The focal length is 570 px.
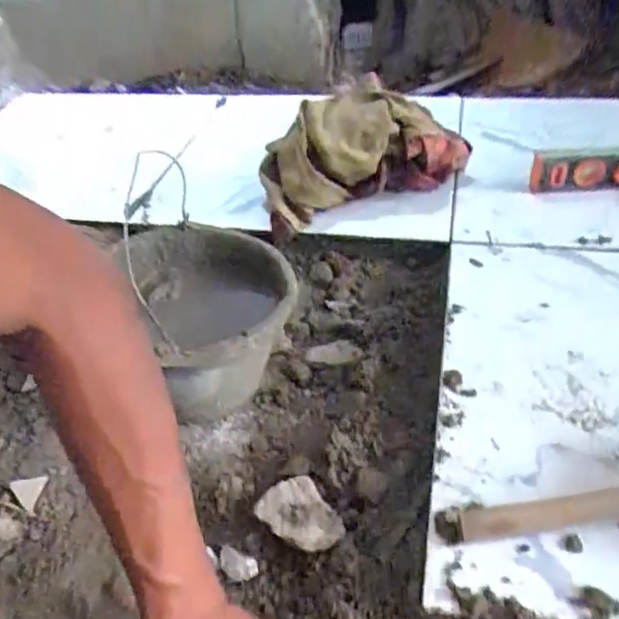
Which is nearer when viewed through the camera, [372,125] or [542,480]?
[542,480]

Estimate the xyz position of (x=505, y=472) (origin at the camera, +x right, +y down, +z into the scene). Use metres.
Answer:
(0.184, 0.153, 0.525)

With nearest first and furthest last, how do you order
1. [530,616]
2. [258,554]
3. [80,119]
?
[530,616]
[258,554]
[80,119]

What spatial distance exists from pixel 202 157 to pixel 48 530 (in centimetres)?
86.6

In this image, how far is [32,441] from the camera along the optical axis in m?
0.680

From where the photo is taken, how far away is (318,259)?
0.859 metres

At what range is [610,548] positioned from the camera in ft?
1.502

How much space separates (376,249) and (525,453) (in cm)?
39.7

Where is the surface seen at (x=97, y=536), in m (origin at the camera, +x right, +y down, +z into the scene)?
(-0.214, 0.229, 0.570)

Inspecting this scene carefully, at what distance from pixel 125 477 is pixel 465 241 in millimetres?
614

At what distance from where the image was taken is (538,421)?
56.1cm

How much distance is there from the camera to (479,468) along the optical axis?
1.739 feet

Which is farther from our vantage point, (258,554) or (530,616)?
(258,554)

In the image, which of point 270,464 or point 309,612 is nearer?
point 309,612

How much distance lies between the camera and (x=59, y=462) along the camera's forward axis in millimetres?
656

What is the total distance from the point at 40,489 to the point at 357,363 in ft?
1.277

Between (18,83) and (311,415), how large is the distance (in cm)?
121.5

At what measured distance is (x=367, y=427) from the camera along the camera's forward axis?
2.012 ft

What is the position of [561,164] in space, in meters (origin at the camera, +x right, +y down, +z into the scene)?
(0.373, -0.214, 0.843)

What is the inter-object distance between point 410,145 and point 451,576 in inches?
23.86

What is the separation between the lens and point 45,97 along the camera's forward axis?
1379 mm

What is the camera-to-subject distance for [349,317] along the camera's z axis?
2.597 ft

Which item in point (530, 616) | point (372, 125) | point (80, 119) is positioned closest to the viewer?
point (530, 616)
